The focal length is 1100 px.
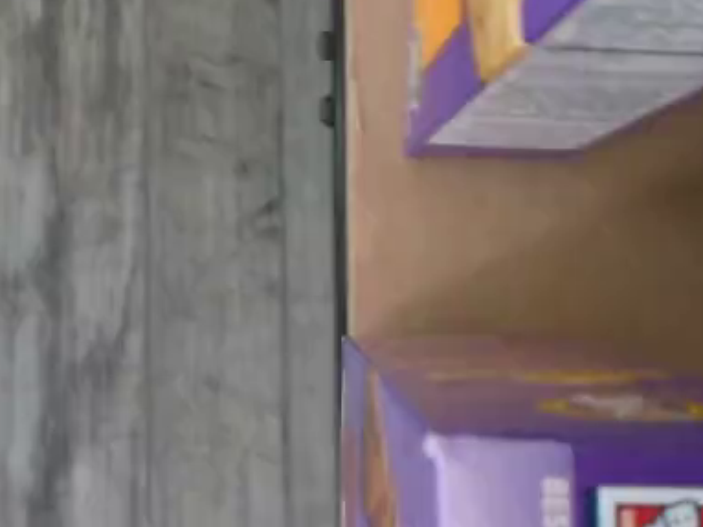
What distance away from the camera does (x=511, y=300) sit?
0.320 meters

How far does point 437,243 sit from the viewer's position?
319mm

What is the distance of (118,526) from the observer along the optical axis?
0.373 m

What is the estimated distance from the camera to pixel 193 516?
1.234 ft

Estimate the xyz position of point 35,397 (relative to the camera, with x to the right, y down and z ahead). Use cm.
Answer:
(-10.7, 4.5, 37.1)

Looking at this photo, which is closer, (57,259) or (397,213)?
(397,213)

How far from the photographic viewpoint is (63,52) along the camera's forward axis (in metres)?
0.377

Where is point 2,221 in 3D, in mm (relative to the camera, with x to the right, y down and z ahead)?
(-119, -14, 372)

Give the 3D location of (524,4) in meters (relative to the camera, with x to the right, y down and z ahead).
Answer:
(0.029, -0.044, 0.189)

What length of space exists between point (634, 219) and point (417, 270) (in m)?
0.064

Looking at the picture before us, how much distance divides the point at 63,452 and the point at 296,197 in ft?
0.386

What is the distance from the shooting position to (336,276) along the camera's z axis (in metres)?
0.378

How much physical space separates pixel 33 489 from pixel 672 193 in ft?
0.741

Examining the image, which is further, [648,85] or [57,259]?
[57,259]

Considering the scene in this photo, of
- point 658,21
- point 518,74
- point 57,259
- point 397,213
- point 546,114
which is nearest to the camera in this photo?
point 658,21

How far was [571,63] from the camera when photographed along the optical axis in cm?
20.2

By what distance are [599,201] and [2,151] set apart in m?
0.198

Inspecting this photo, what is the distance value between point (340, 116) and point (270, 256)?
2.86 inches

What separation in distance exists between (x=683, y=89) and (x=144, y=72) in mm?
212

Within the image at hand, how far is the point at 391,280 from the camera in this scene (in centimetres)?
31.8

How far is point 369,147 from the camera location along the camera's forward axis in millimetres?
319

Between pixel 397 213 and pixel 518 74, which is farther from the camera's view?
pixel 397 213

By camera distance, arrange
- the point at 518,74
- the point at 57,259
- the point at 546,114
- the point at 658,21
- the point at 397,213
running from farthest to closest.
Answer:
the point at 57,259
the point at 397,213
the point at 546,114
the point at 518,74
the point at 658,21
